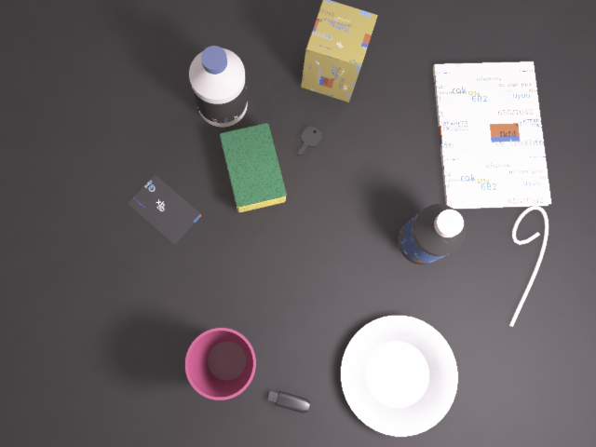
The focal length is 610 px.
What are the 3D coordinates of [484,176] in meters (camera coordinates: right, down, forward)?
(0.255, -0.064, 0.839)

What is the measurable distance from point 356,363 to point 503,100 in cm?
42.0

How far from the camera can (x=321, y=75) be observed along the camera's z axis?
31.75 inches

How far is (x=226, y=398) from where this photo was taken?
67.1 cm

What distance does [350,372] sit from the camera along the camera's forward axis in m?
0.777

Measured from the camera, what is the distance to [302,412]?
770mm

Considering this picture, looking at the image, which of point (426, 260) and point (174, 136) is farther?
point (174, 136)

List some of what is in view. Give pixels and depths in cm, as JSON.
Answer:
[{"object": "plate", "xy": [399, 375], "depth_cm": 78.9}, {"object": "book", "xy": [491, 135], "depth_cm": 85.1}, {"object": "box", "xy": [336, 49], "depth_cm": 74.9}]

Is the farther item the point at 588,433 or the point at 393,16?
the point at 393,16

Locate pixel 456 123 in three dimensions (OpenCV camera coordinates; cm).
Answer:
(22.0, -13.9, 85.2)

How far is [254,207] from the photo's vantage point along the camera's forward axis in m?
0.812

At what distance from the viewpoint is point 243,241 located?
81.6cm

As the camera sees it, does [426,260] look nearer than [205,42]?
Yes

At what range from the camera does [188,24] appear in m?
0.872

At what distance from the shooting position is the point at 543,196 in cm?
83.8

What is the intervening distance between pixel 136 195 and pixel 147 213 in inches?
1.19

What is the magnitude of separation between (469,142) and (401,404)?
14.38 inches

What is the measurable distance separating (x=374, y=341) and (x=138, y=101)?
18.04 inches
